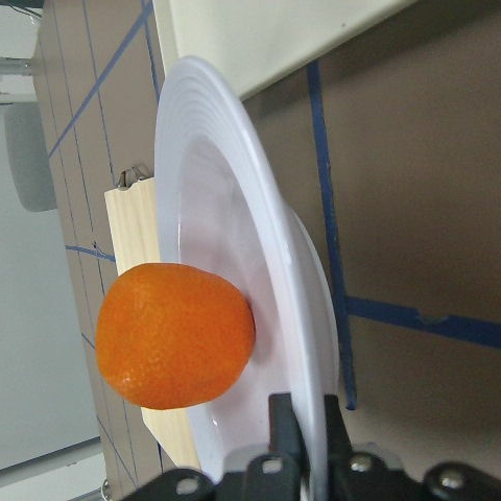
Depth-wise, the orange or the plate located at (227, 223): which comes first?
orange
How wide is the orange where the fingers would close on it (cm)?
7.0
